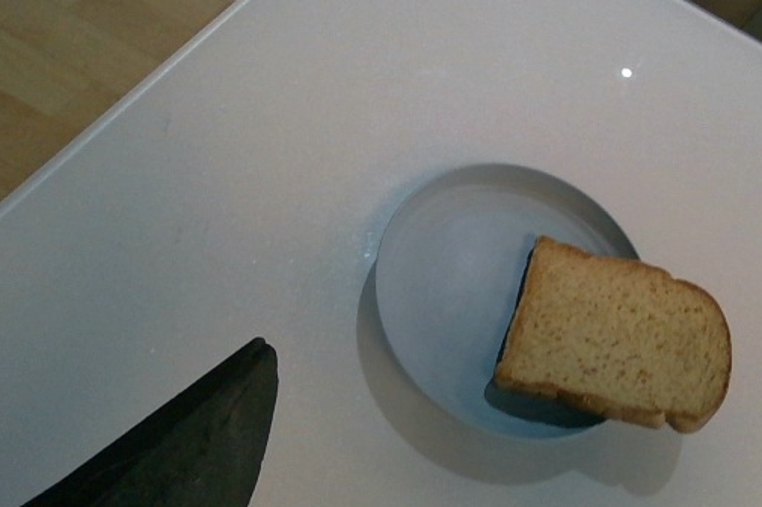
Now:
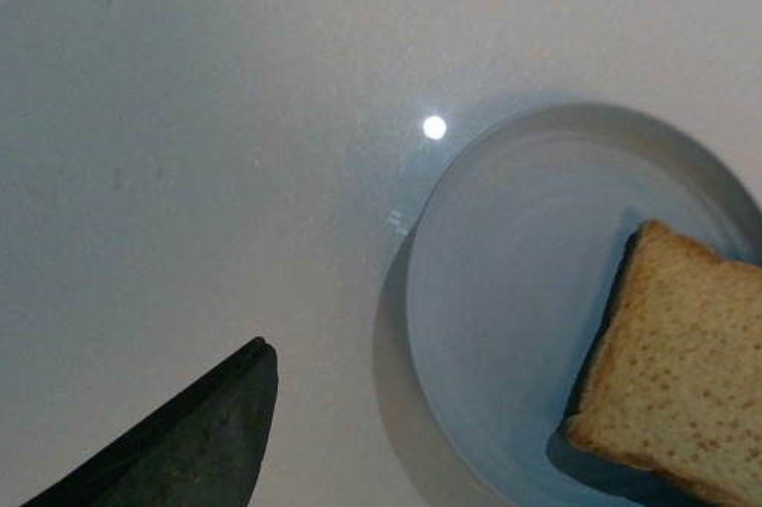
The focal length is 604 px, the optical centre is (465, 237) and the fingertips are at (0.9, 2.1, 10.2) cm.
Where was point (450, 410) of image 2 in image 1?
[415, 372]
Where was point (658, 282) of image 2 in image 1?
[549, 274]
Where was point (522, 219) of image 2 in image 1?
[453, 244]
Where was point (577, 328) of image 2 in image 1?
[498, 312]
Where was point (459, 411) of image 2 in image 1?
[421, 372]
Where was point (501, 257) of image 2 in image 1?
[440, 269]
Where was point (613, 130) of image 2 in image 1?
[511, 181]
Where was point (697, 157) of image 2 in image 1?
[570, 194]
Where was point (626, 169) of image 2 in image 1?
[524, 207]
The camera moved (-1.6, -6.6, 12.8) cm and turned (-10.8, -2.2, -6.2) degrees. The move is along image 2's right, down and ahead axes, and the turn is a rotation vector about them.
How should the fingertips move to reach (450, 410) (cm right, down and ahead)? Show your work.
In image 1: (415, 372)
Lens distortion: small
Corrected for the turn = (415, 372) rotated by (10.8, 2.2, 6.2) degrees = (431, 251)
Parallax in y = 251 - 410 = -159 px
Pixels from centre = 251 - 237 = 14 px
Depth = (focal length * move down - pixels from centre * move ahead) / parallax = (604 * (-6.6) - 14 * 12.8) / (-159) = (-3986.4 - 179.2) / (-159) = -4165.6 / (-159) = 26.2 cm
Right of the camera = (x - centre x) * depth / focal length = (450 - 465) * 26.2 / 604 = -0.7 cm
Down from the camera = (y - centre y) * depth / focal length = (410 - 237) * 26.2 / 604 = 7.5 cm
Offset = (right, down, depth) - fingertips = (-0.7, 7.5, 26.2) - (0.9, 2.1, 10.2) = (-1.6, 5.4, 16.0) cm
Between the fingers? no
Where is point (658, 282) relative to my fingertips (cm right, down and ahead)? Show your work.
In image 1: (549, 274)
Lens distortion: small
Corrected for the turn = (549, 274) rotated by (10.8, 2.2, 6.2) degrees = (575, 170)
Parallax in y = 170 - 282 = -112 px
Pixels from centre = 170 - 237 = -67 px
Depth = (focal length * move down - pixels from centre * move ahead) / parallax = (604 * (-6.6) - (-67) * 12.8) / (-112) = (-3986.4 - (-857.6)) / (-112) = -3128.8 / (-112) = 27.9 cm
Right of the camera = (x - centre x) * depth / focal length = (658 - 465) * 27.9 / 604 = 8.9 cm
Down from the camera = (y - centre y) * depth / focal length = (282 - 237) * 27.9 / 604 = 2.1 cm
Offset = (right, down, depth) - fingertips = (8.9, 2.1, 27.9) - (0.9, 2.1, 10.2) = (8.0, 0.0, 17.7) cm
Between the fingers? no
